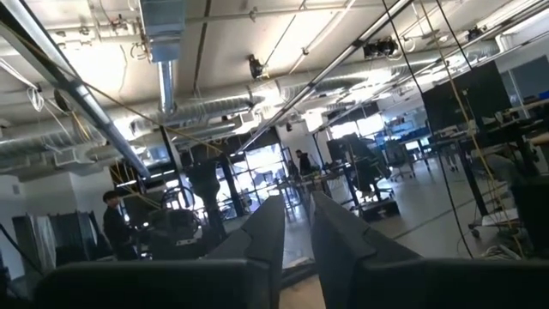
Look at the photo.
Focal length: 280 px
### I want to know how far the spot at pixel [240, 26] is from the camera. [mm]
around 3379mm

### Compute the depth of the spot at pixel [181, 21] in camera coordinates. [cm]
around 239.5cm

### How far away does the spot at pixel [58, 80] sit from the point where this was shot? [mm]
around 2595mm

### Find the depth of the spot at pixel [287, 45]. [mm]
around 4122mm

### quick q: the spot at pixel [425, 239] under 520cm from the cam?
yes

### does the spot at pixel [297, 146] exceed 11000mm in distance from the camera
no

